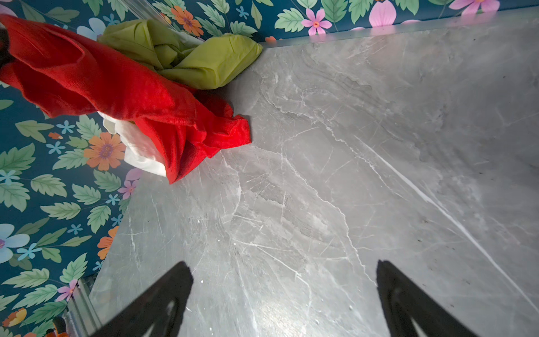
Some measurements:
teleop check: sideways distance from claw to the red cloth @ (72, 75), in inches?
About 9.1 in left.
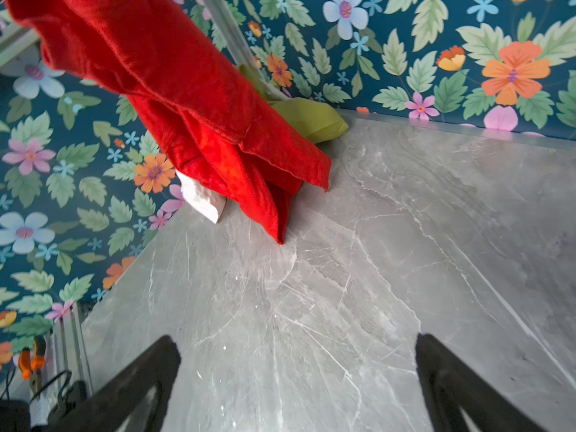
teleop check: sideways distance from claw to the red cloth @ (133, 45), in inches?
About 4.6 in left.
